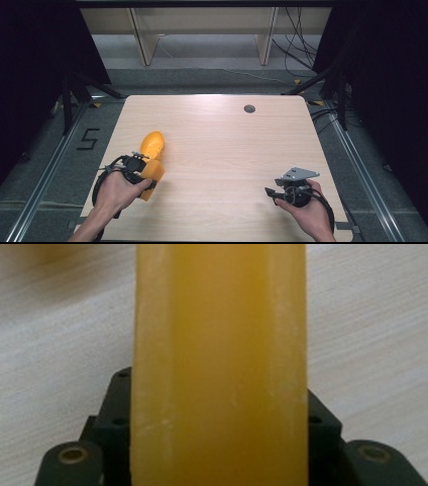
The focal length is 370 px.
Can you tell if the block at pixel (219, 369) is more than 10 cm away from the camera? Return a boolean.
Answer:
False
I want the one farther from the camera, the surface at (239, 476) or the surface at (385, 341).
Answer:
The surface at (385, 341)
the depth at the surface at (31, 352)? (in centimeters)
Answer:
16.1 cm
Estimate the real-world distance between the block at pixel (219, 369) and the surface at (421, 384). (in centimeters)
Answer:
16.4 cm
